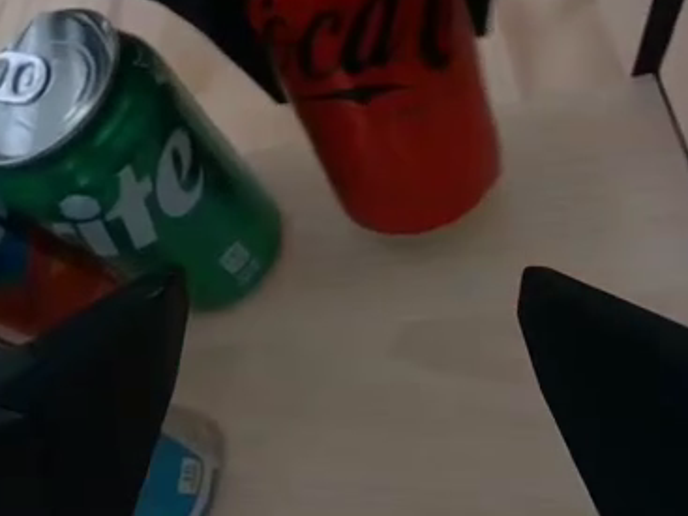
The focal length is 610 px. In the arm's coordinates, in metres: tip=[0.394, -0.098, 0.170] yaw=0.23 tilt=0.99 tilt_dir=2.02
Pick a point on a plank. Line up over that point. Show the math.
Plank: at (582, 224)
Going straight down, the gripper lands at: (448, 443)
Offset right in the image ≈ 0.060 m
Offset up in the image ≈ 0.073 m
Image right, in the arm's axes = (cos(yaw), sin(yaw)) = (cos(0.23), sin(0.23)) = (0.974, 0.228)
Image up, in the arm's axes = (-sin(yaw), cos(yaw)) = (-0.228, 0.974)
Move = offset right × image right + offset up × image up = 0.060 × (0.974, 0.228) + 0.073 × (-0.228, 0.974) = (0.042, 0.085) m
Target = tip + move = (0.394, -0.098) + (0.042, 0.085) = (0.436, -0.013) m
Distance to move = √(0.042² + 0.085²) = 0.095 m
Lined up already (within 0.02 m)? 0.095 ≥ 0.02, so no
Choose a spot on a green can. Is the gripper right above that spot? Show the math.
Green can: at (141, 169)
Going straight down, the gripper lands at: (448, 443)
Offset right in the image ≈ -0.068 m
Offset up in the image ≈ 0.058 m
Image right, in the arm's axes = (cos(yaw), sin(yaw)) = (cos(0.23), sin(0.23)) = (0.974, 0.228)
Image up, in the arm's axes = (-sin(yaw), cos(yaw)) = (-0.228, 0.974)
Move = offset right × image right + offset up × image up = -0.068 × (0.974, 0.228) + 0.058 × (-0.228, 0.974) = (-0.079, 0.041) m
Target = tip + move = (0.394, -0.098) + (-0.079, 0.041) = (0.315, -0.057) m
Distance to move = √((-0.079)² + 0.041²) = 0.089 m
Lined up (within 0.02 m)? 0.089 ≥ 0.02, so no
